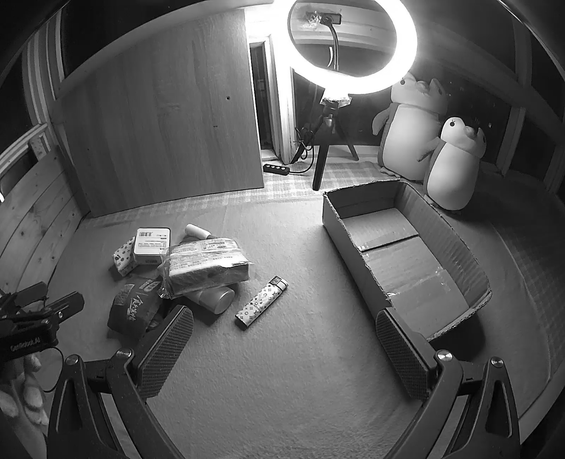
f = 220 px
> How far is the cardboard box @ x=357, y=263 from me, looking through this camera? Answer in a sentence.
That's 26.7 centimeters.
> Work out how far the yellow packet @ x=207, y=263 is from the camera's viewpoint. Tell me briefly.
Maybe 26.6 centimeters.
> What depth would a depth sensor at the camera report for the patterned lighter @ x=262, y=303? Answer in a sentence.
The depth is 27.8 centimeters.
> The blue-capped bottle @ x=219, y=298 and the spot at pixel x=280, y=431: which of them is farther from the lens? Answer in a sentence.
I'd go with the blue-capped bottle @ x=219, y=298.
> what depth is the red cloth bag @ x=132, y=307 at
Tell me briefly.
Approximately 23.8 centimeters.
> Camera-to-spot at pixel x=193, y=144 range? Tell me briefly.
Close to 40.2 centimeters.
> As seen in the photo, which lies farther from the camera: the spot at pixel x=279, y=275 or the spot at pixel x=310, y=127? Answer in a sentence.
The spot at pixel x=310, y=127 is further away.
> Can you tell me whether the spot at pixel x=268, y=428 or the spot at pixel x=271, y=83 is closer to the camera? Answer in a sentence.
The nearer one is the spot at pixel x=268, y=428.
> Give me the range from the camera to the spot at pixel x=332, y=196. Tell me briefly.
Roughly 34.2 centimeters.
